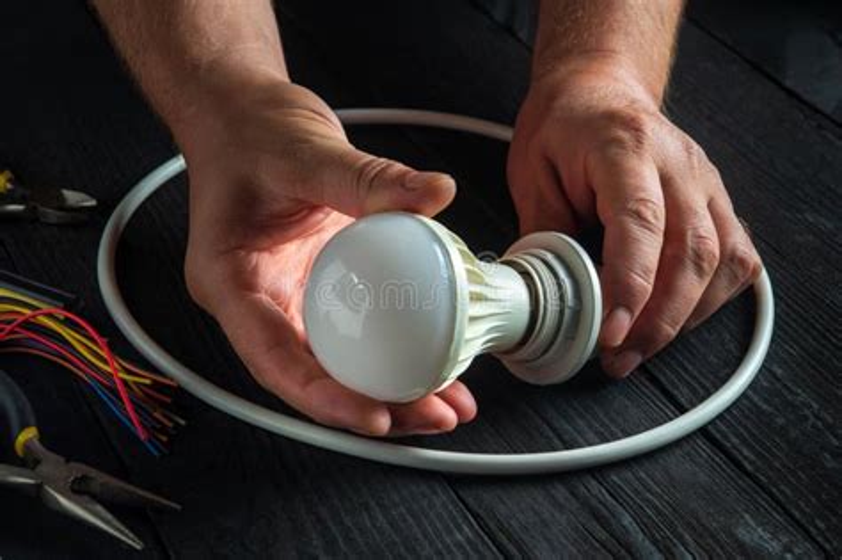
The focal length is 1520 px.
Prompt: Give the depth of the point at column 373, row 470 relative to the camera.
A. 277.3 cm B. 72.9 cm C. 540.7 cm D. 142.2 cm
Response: B

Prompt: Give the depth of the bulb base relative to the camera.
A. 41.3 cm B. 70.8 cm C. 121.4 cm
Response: B

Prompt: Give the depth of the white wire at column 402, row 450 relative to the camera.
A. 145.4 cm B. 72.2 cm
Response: B

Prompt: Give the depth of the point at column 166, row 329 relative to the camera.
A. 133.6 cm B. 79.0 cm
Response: B

